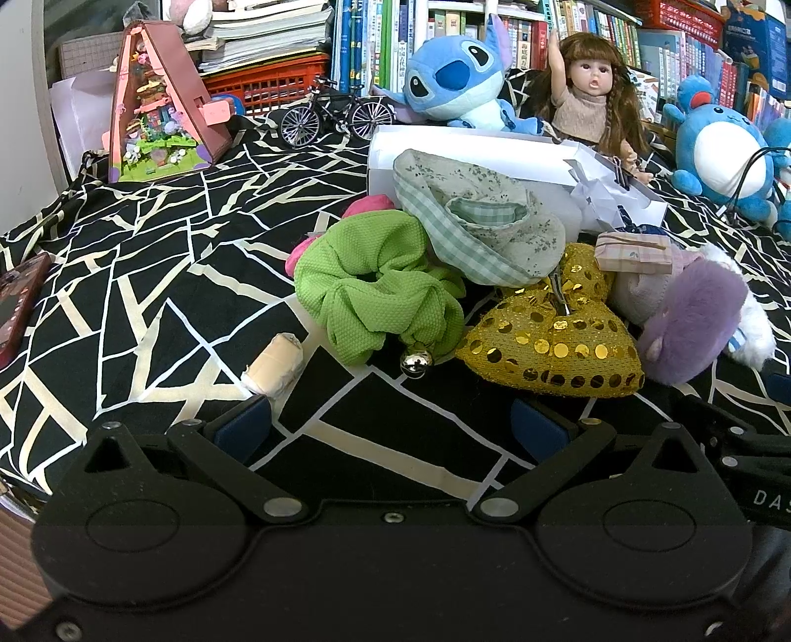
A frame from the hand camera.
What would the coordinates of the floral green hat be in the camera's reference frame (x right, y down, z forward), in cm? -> [3.8, -4.4, 16.7]
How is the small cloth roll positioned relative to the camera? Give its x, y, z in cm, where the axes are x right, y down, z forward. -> [-5.3, 2.5, 16.0]
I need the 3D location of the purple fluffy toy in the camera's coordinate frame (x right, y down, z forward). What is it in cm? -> [13.5, 0.4, 12.6]
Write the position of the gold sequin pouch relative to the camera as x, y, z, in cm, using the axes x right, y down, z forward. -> [6.6, 1.0, 14.2]
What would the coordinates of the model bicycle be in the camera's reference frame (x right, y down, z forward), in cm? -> [-8.6, -29.8, 50.5]
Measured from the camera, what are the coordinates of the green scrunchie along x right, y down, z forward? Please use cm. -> [-0.7, -0.8, 14.8]
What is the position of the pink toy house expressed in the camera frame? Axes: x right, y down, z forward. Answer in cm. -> [-33.1, -26.5, 39.4]
